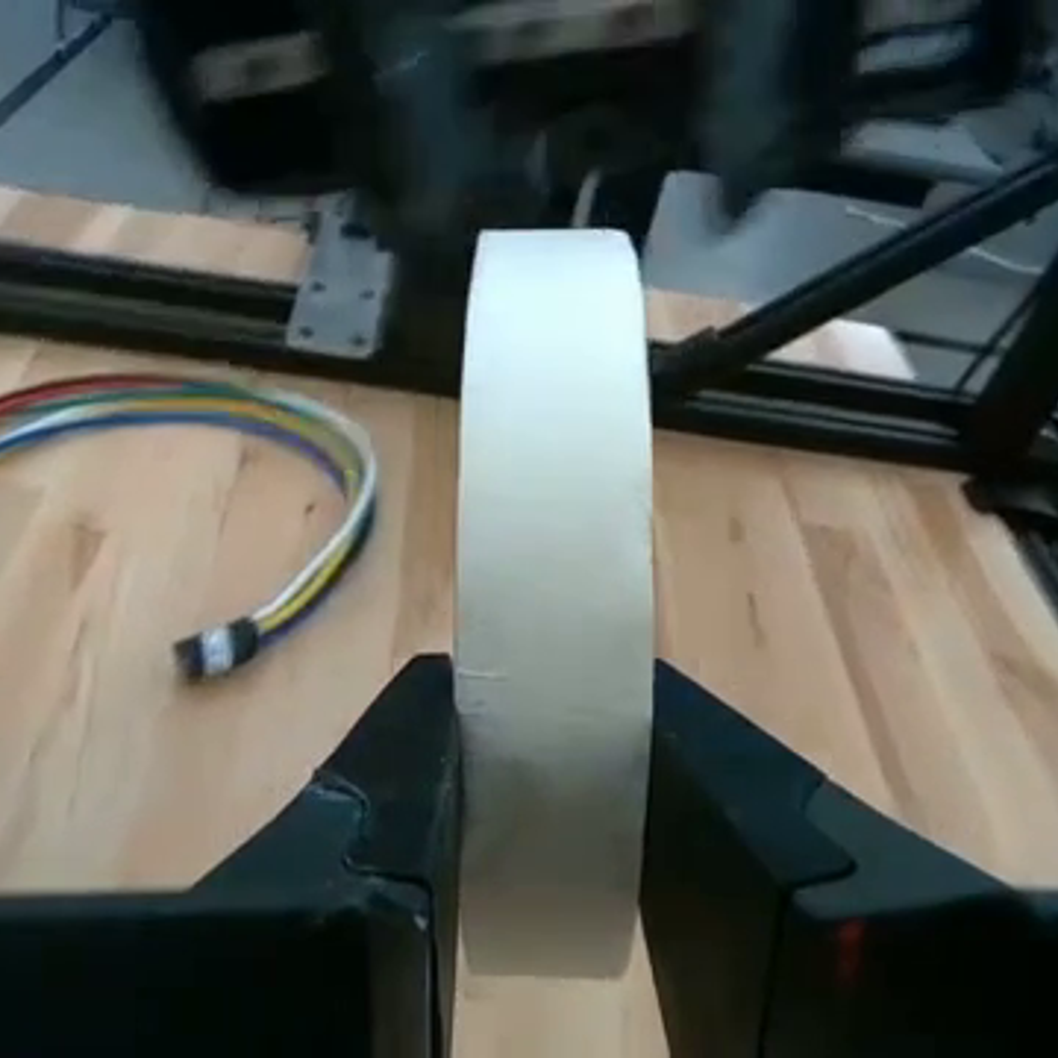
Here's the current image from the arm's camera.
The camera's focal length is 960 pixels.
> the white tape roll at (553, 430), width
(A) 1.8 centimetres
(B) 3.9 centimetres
A
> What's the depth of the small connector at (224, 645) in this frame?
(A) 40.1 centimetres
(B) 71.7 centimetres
A
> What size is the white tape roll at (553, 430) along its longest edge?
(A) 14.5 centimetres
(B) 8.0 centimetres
B
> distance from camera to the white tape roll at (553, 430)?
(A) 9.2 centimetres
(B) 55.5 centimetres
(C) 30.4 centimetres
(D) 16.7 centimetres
A
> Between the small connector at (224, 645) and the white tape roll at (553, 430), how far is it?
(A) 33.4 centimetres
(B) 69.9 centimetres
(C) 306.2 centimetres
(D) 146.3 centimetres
A
